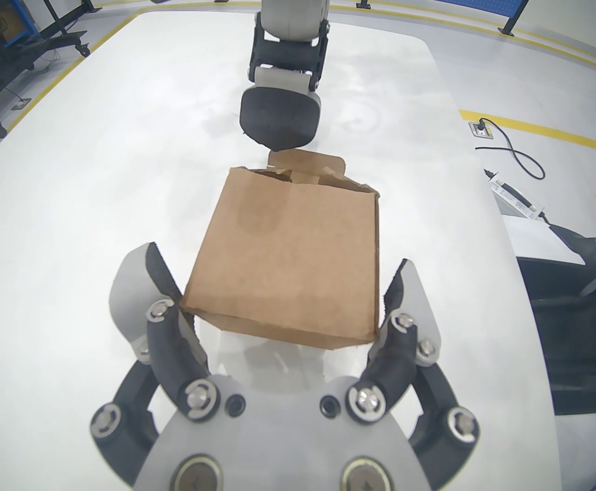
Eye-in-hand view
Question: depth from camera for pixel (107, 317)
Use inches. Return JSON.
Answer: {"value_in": 6.4}

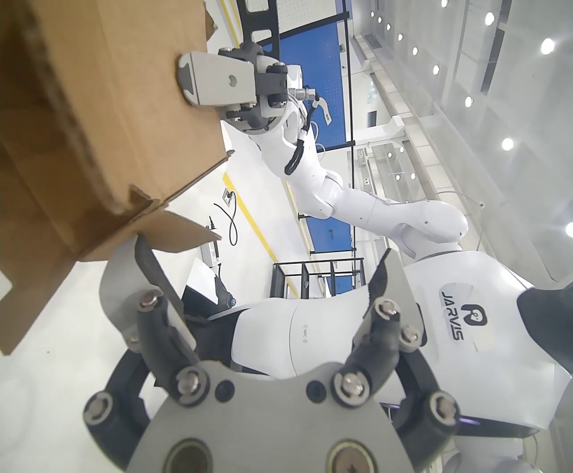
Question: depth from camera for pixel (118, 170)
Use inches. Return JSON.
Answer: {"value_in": 2.4}

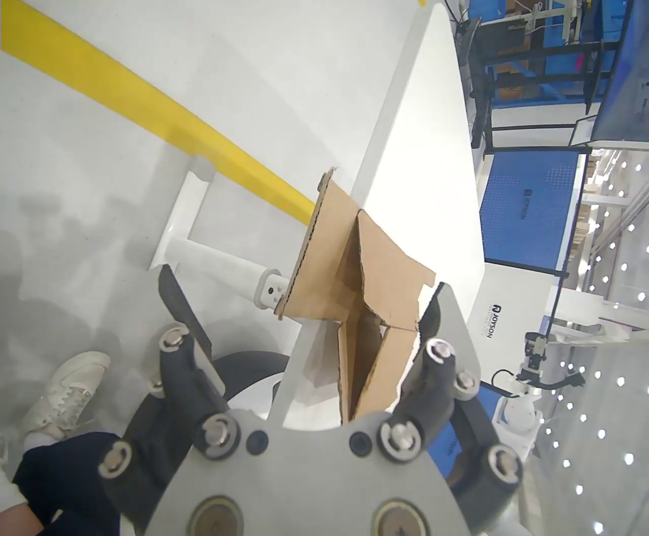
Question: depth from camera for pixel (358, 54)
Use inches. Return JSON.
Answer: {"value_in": 38.5}

